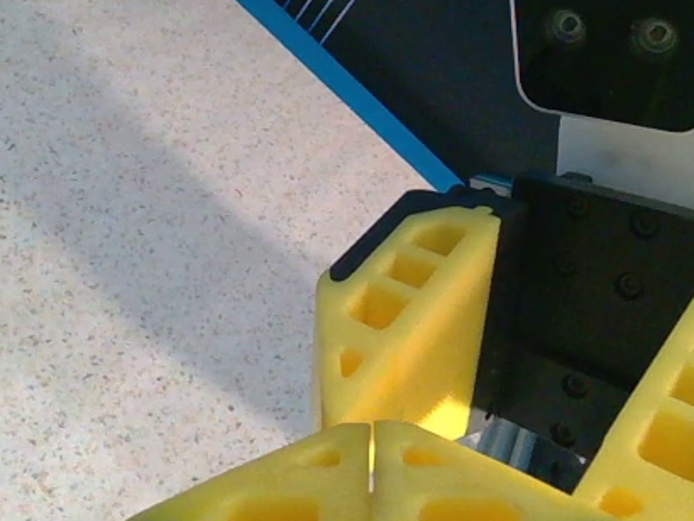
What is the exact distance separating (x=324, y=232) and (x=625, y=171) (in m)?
0.37

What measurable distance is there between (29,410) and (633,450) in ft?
0.97

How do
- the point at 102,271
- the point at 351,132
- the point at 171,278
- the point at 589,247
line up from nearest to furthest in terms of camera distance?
the point at 589,247, the point at 102,271, the point at 171,278, the point at 351,132

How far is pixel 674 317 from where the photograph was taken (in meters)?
0.14

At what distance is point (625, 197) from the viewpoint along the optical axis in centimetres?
14.8

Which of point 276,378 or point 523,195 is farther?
point 276,378

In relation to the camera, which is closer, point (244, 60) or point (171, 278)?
point (171, 278)

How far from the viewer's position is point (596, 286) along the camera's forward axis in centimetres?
15.4

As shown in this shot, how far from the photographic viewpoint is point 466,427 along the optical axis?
0.539 feet

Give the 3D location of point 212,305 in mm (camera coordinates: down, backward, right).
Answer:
(27, -414, -83)

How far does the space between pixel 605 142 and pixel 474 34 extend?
1.673 feet

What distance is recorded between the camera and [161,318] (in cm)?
38.8

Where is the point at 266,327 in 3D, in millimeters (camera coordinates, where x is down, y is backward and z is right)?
(42, -429, -52)

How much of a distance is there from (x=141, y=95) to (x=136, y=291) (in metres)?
0.17

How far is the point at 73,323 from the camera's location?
35.6 cm

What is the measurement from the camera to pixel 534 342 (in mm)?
168

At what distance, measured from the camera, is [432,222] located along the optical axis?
0.15m

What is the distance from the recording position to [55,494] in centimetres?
30.6

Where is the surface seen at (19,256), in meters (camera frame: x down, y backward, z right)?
(-0.003, -0.358, -0.177)

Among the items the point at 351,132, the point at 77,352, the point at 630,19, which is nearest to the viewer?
the point at 630,19

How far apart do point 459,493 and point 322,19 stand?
67.6cm
